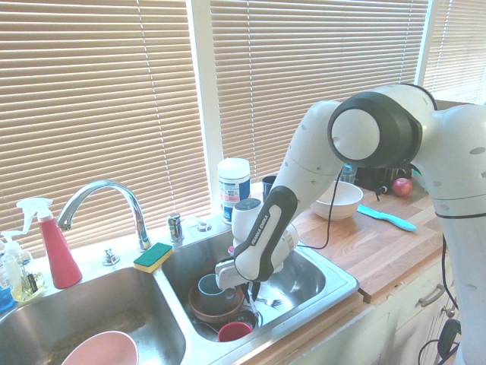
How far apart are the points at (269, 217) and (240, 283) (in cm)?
33.7
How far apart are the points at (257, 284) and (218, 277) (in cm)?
13.5
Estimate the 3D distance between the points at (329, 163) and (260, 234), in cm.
20.1
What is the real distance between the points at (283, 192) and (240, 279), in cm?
38.1
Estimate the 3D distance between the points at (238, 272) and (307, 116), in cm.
48.5
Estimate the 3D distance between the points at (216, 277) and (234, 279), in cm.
5.1
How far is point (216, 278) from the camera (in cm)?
82.8
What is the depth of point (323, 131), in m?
0.510
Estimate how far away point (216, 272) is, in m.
0.817
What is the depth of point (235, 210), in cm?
74.8
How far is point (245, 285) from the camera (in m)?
0.869
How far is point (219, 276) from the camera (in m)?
0.810
